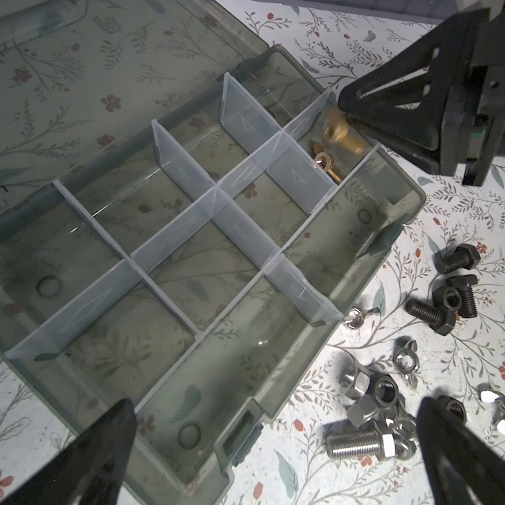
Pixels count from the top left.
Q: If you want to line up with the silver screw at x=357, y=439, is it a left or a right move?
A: right
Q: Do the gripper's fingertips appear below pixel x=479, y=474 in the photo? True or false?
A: false
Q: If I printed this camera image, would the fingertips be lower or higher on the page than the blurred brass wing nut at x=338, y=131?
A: lower
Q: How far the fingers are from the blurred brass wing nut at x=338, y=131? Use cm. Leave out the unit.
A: 20.5
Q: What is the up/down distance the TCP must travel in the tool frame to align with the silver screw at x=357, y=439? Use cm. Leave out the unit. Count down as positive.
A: 12.9
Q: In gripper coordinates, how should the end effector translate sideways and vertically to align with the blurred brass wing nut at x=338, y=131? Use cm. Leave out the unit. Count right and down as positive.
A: [5.3, -6.5]
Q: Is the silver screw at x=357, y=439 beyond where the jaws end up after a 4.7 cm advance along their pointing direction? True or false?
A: true
